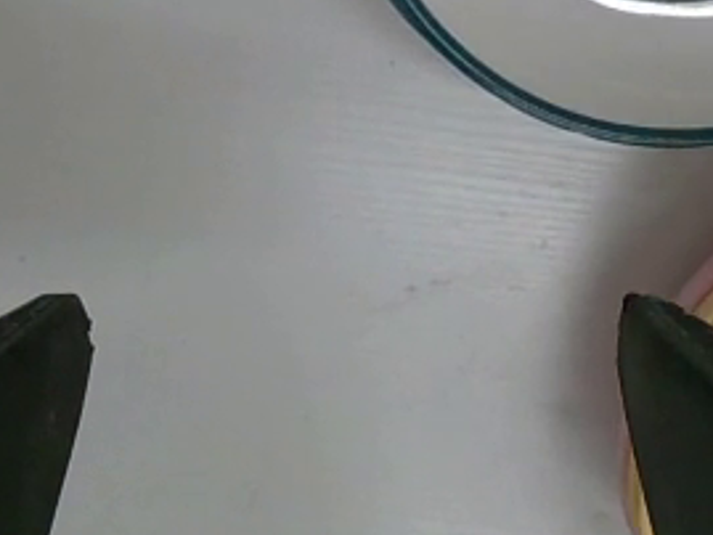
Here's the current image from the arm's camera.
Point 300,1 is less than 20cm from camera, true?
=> no
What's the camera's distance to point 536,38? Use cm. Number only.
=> 26
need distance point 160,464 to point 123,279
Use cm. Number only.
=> 7
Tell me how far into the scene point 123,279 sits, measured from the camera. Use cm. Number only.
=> 30
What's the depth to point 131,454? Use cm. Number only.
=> 33
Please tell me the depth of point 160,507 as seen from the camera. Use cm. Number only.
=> 34
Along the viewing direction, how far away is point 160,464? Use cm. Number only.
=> 33
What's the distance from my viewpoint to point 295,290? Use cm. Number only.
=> 30
